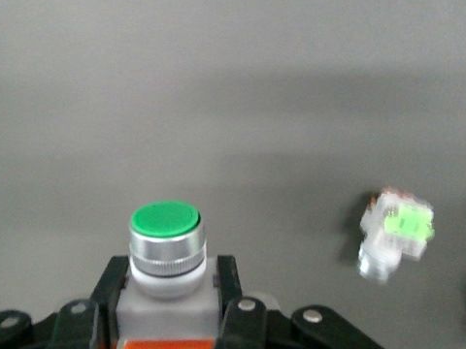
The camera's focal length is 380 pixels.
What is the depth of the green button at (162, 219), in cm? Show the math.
Real size ≈ 2.4 cm
Edges: (131, 219), (199, 219)
Size in pixels = 199 - 131 = 68 px
Depth = focal length × real size / size in pixels = 380 × 2.4 / 68 = 13.4 cm
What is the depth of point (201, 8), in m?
0.251
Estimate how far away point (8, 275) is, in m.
0.340
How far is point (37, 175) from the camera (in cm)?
30.2
